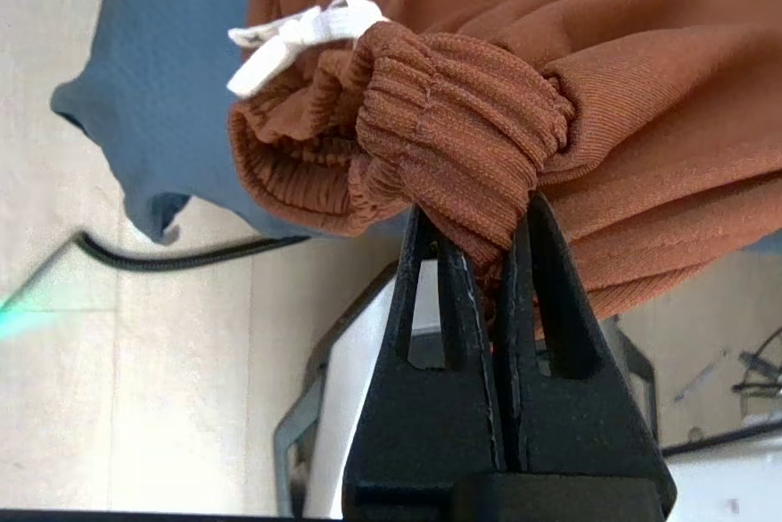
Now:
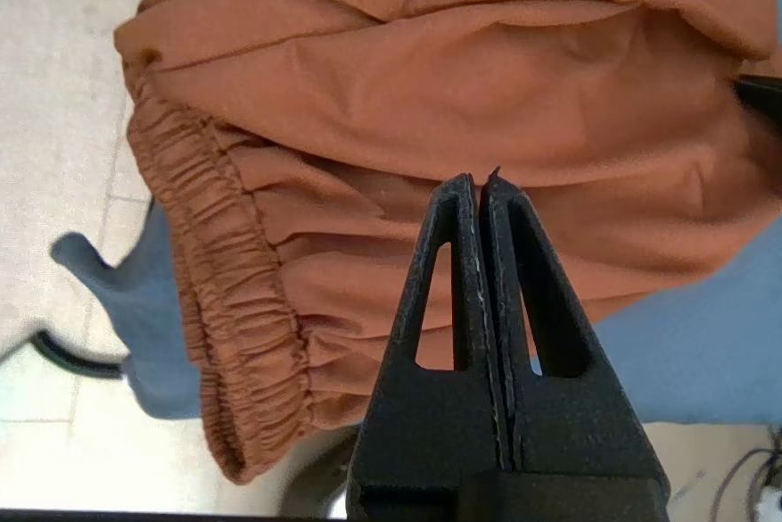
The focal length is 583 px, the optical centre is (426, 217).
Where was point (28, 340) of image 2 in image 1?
[72, 241]
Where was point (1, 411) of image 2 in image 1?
[58, 303]
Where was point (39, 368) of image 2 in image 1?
[85, 265]
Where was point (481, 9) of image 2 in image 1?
out of view
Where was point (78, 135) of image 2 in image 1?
hidden
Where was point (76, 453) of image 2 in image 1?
[124, 338]
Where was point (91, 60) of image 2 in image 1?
out of view
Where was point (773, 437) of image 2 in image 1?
out of view
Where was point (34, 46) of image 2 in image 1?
out of view
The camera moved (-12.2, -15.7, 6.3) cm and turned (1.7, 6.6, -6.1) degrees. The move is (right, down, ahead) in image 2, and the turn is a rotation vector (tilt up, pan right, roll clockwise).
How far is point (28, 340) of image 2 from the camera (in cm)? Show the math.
Same point in image 1: (72, 241)
Lens distortion: small
With the camera's turn undone = (72, 241) rotated by (-1.7, -6.6, 6.1) degrees = (-29, 216)
Parallax in y = 216 − 340 = -124 px
Pixels from centre = 216 − 217 = -1 px
Depth = (focal length × move down − pixels from centre × move ahead) ÷ parallax = (583 × (-15.7) − (-1) × 6.3) ÷ (-124) = (-9153.1 − (-6.3)) ÷ (-124) = -9146.8 ÷ (-124) = 73.8 cm
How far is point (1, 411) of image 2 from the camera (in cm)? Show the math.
Same point in image 1: (58, 303)
Lens distortion: small
With the camera's turn undone = (58, 303) rotated by (-1.7, -6.6, 6.1) degrees = (-54, 282)
Parallax in y = 282 − 411 = -129 px
Pixels from centre = 282 − 217 = 65 px
Depth = (focal length × move down − pixels from centre × move ahead) ÷ parallax = (583 × (-15.7) − 65 × 6.3) ÷ (-129) = (-9153.1 − 409.5) ÷ (-129) = -9562.6 ÷ (-129) = 74.1 cm
